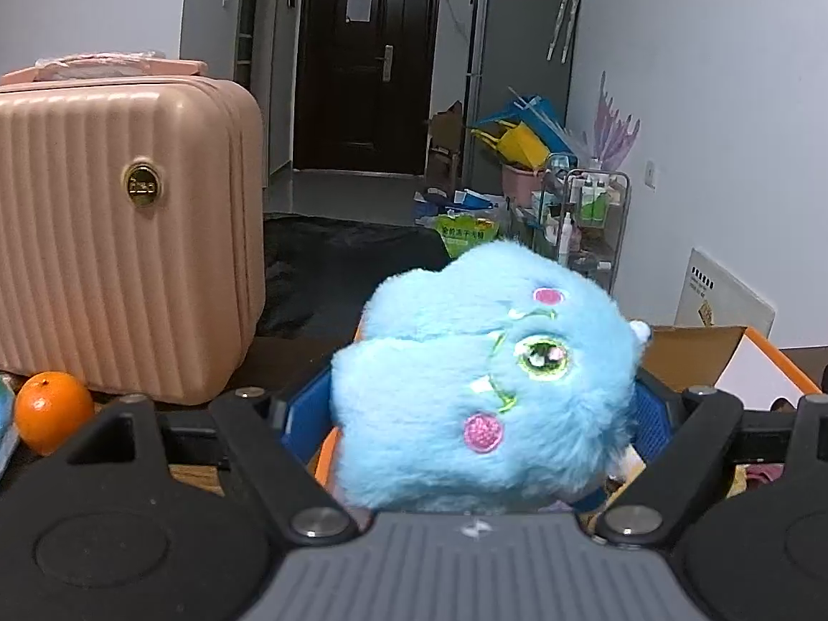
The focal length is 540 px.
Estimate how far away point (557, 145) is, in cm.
235.2
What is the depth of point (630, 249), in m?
1.939
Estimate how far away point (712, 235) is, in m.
1.358
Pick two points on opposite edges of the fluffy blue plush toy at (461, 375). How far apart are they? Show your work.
Real size ~ 7.2 cm
Edge pixels: (332, 373), (633, 379)
Apparent size = sqrt((633 - 332)**2 + (379 - 373)**2) = 301 px
